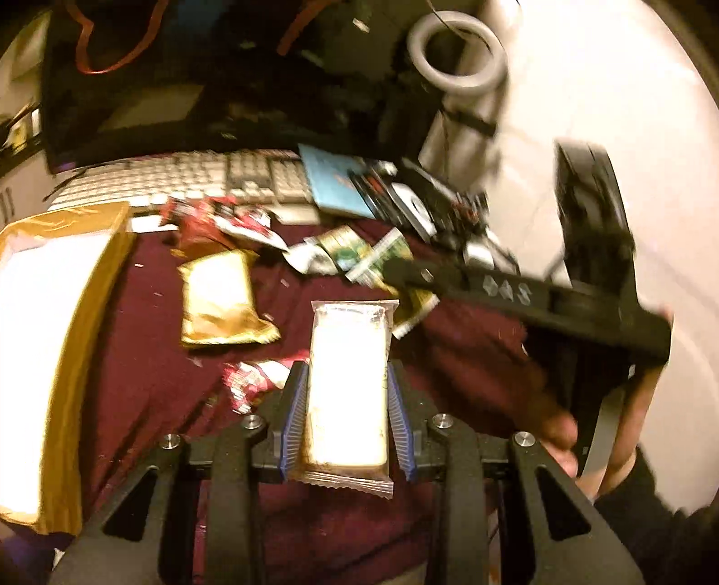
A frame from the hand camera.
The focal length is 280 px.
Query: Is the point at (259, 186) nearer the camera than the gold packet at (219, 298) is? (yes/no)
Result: No
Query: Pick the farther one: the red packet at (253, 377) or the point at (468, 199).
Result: My answer is the point at (468, 199).
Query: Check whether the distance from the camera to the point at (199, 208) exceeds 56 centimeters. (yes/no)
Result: No
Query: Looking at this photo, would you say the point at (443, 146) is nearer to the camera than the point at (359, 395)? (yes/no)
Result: No
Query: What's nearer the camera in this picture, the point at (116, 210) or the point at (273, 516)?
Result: The point at (273, 516) is closer.
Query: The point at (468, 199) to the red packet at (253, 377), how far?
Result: Straight line: 32.9 centimeters.
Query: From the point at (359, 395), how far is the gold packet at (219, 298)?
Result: ~12.6 centimeters
